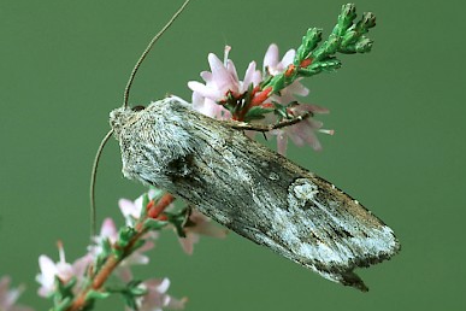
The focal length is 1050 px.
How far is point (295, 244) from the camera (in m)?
0.083
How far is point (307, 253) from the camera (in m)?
0.082
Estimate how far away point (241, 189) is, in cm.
8.6
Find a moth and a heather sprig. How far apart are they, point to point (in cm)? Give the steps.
Moth: at (251, 188), depth: about 8.6 cm
Heather sprig: at (282, 81), depth: about 8.1 cm
Offset across the image: about 0.9 cm
Depth offset = 8.6 - 8.1 = 0.5 cm
Distance = sqrt(offset across the image^2 + depth offset^2) = sqrt(0.9^2 + 0.5^2) = 1.0 cm
